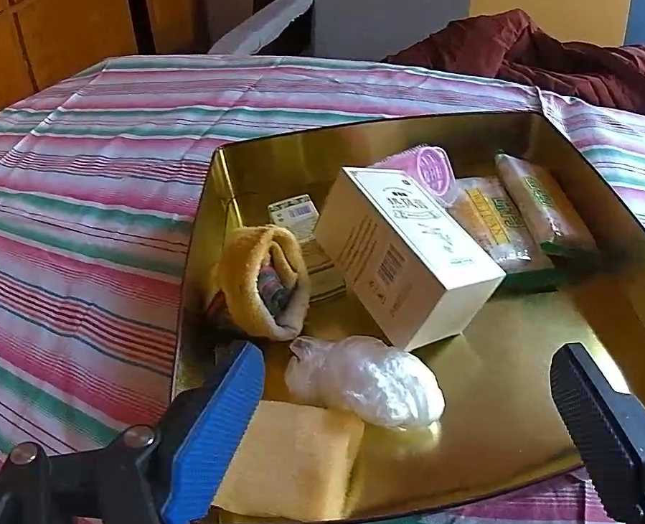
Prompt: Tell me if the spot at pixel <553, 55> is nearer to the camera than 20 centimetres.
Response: no

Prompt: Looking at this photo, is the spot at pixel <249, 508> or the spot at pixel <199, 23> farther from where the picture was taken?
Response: spot at pixel <199, 23>

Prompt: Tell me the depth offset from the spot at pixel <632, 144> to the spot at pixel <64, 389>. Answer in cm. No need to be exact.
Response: -12

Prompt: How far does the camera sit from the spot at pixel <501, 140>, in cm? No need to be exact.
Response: 34

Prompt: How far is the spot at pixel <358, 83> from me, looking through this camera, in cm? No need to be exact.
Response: 49

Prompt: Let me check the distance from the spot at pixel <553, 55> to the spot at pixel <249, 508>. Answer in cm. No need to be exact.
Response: 67

